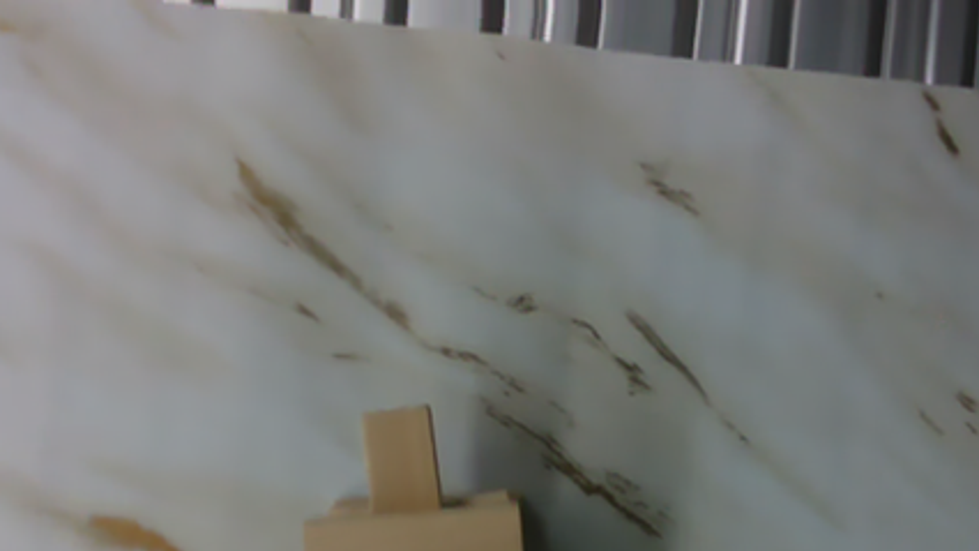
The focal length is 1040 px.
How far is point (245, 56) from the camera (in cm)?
42.5
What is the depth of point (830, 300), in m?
0.425
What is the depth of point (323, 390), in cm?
42.4
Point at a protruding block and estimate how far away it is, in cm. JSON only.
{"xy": [401, 457], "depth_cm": 36.8}
